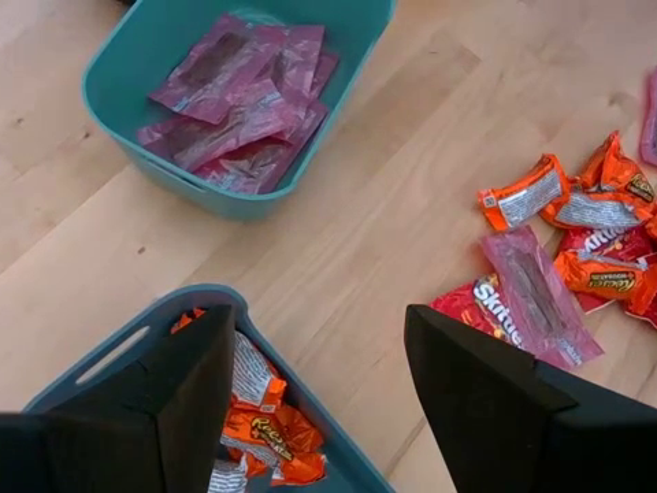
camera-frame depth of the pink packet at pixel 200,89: 33.3 cm
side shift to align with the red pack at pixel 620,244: Right by 26.3 cm
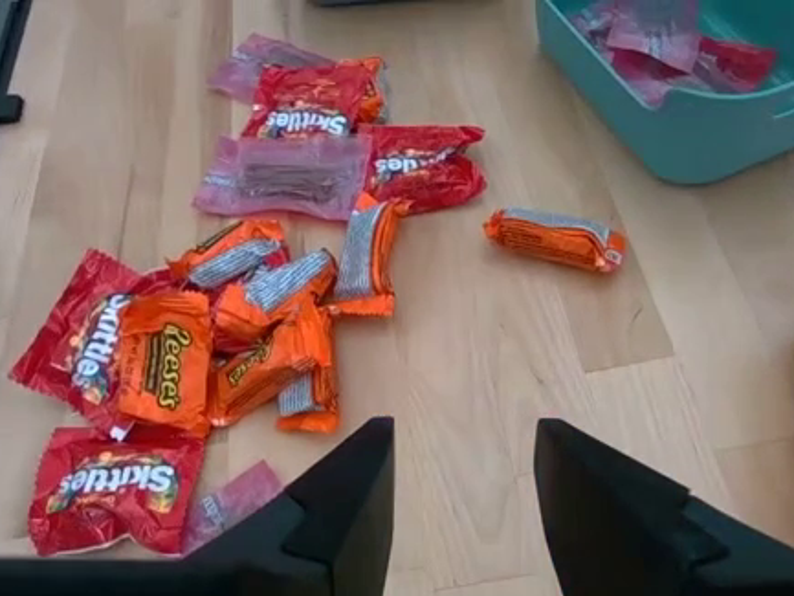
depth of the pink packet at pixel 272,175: 38.4 cm
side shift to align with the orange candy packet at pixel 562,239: Right by 7.0 cm
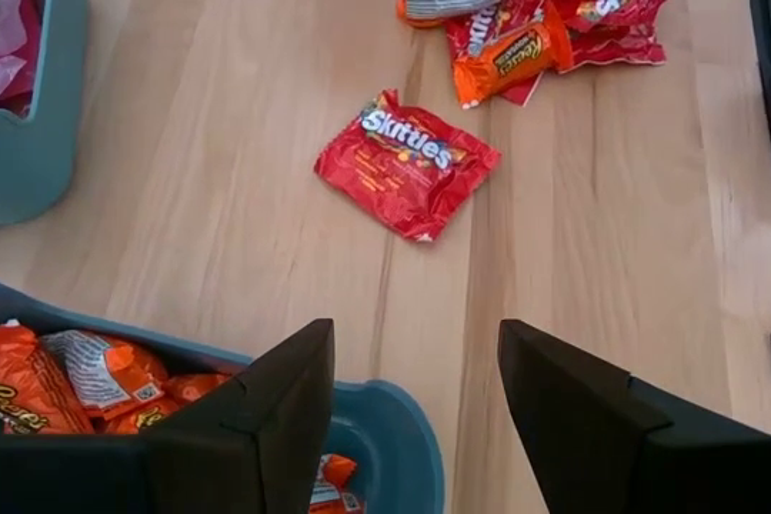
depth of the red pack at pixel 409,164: 26.2 cm
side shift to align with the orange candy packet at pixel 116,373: Left by 11.4 cm
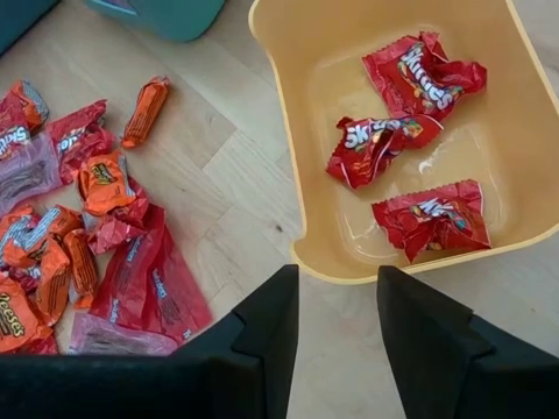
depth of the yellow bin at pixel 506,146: 23.5 cm
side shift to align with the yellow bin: Right by 11.6 cm
